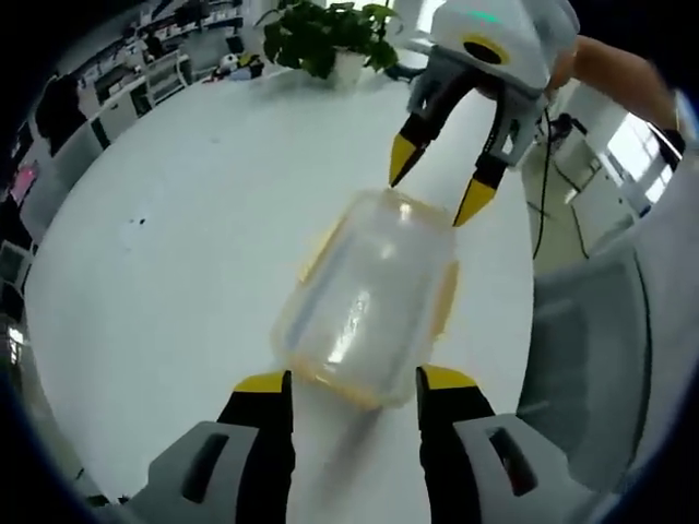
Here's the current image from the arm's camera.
3D distance between the surface at x=213, y=416 and the surface at x=271, y=257	0.187 m.
the surface at x=393, y=109 behind the surface at x=506, y=368 (depth)	0.245 m.
less depth (the surface at x=213, y=416 vs the surface at x=468, y=252)	The surface at x=213, y=416.
the surface at x=404, y=169 or the surface at x=196, y=253 farther away	The surface at x=196, y=253.
distance from camera to the surface at x=271, y=257	0.248 m.
Euclidean the surface at x=404, y=169–the surface at x=468, y=252	0.160 m.
est. distance the surface at x=393, y=109 to the surface at x=506, y=368	0.556 m.
